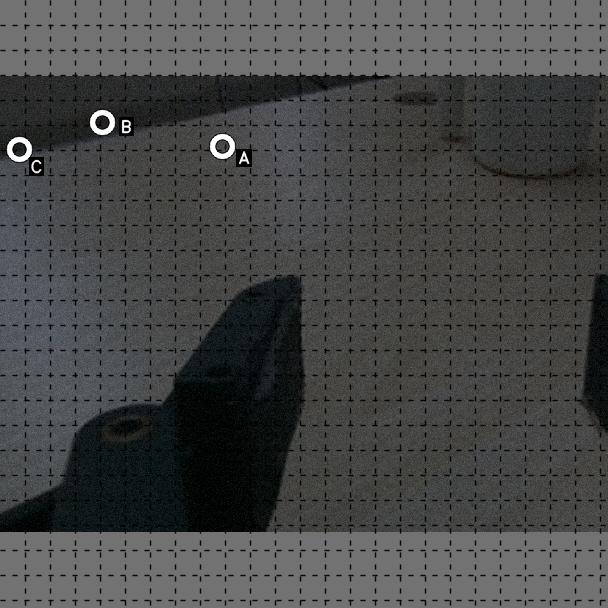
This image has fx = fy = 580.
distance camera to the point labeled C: 57.4 inches.
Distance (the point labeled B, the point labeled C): 7.7 inches.
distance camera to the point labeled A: 16.3 inches.
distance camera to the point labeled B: 60.0 inches.
